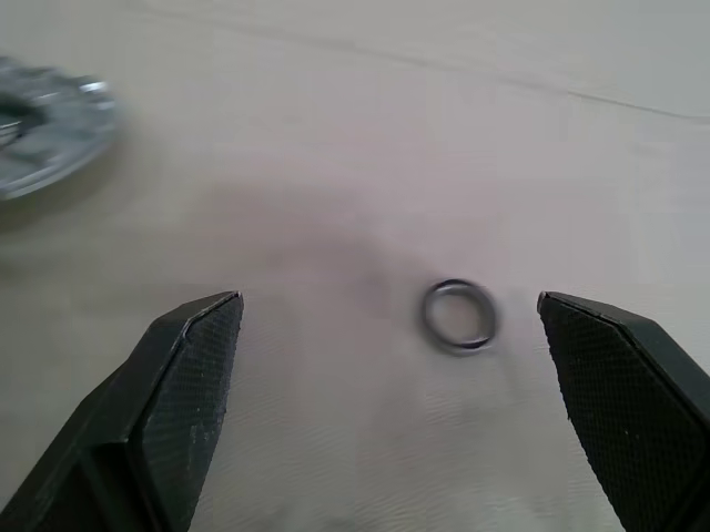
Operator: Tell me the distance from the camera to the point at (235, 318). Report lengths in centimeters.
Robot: The depth is 9.3 centimetres.
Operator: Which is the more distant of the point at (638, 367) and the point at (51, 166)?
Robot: The point at (51, 166) is deeper.
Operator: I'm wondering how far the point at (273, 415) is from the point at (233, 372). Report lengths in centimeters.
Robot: Roughly 1.3 centimetres in a straight line.
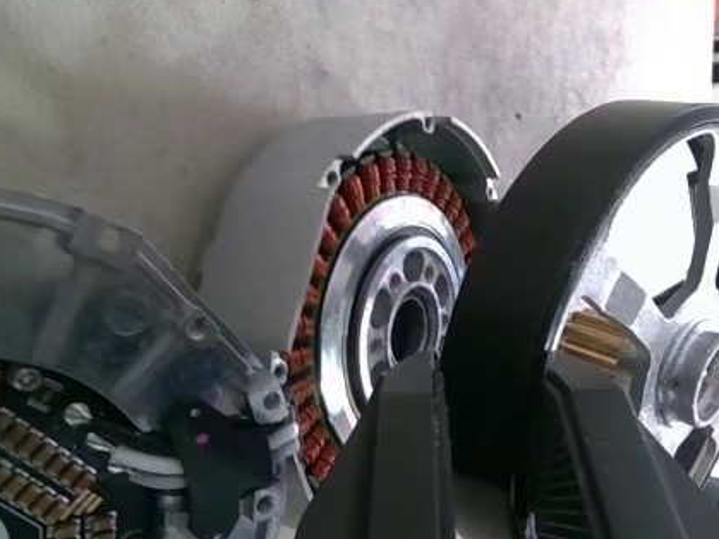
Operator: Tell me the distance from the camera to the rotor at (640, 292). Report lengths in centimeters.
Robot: The depth is 11.9 centimetres.
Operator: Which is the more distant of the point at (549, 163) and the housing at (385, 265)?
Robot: The housing at (385, 265) is deeper.
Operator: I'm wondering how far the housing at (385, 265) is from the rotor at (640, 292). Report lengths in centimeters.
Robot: Roughly 6.0 centimetres in a straight line.
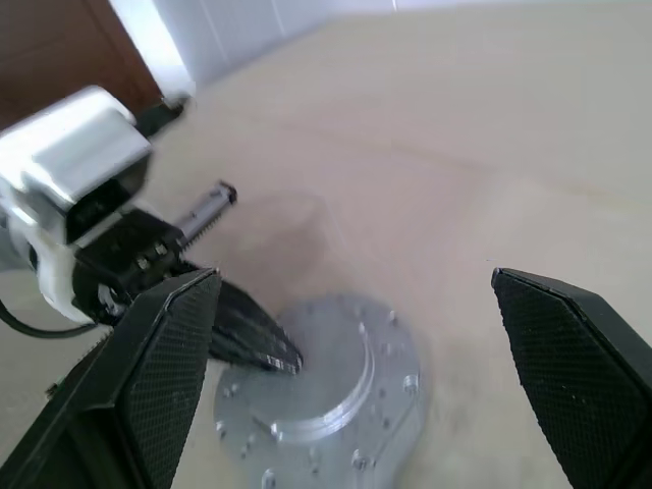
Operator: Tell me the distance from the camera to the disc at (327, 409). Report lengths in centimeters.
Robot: The depth is 16.1 centimetres.
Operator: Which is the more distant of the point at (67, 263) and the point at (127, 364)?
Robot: The point at (67, 263) is deeper.
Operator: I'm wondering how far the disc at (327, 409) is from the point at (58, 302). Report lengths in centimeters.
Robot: Roughly 12.6 centimetres in a straight line.
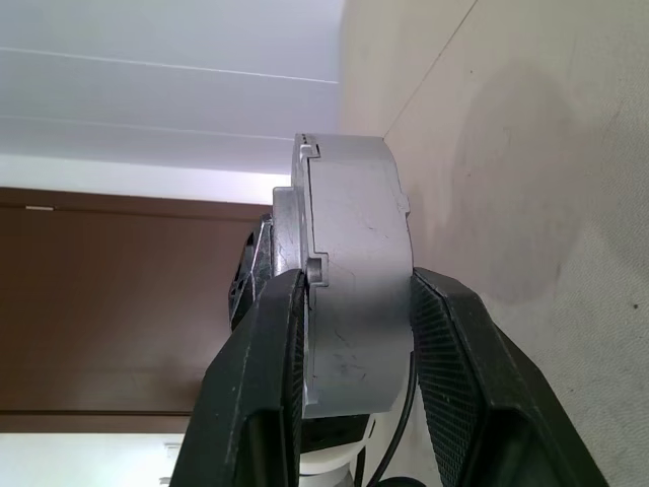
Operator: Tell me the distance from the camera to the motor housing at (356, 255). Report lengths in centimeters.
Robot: The depth is 9.4 centimetres.
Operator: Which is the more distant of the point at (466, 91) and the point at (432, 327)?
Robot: The point at (466, 91) is deeper.
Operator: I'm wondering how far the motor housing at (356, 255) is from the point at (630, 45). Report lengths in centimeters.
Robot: Roughly 10.4 centimetres in a straight line.
